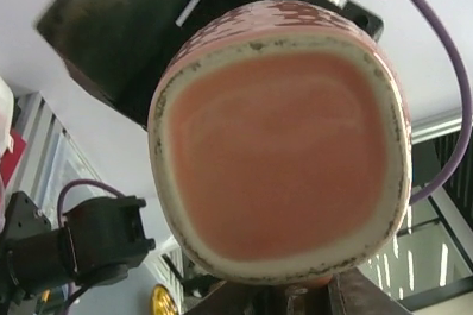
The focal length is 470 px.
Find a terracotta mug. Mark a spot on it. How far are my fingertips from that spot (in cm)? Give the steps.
Where the fingertips would meet: pixel (300, 242), depth ~ 14.9 cm
Terracotta mug: pixel (278, 121), depth ~ 7.9 cm
Ahead = object depth - fingertip depth = 7.9 - 14.9 = -7.0 cm
Right of the fingertips ~ -0.3 cm
Down from the fingertips ~ -2.9 cm
Straight-line distance = sqrt(ahead**2 + right**2 + down**2) = sqrt((-7.0)**2 + (-0.3)**2 + (-2.9)**2) = 7.6 cm
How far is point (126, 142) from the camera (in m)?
0.802
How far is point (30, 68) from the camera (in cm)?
66.8
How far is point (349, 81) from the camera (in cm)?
7.5
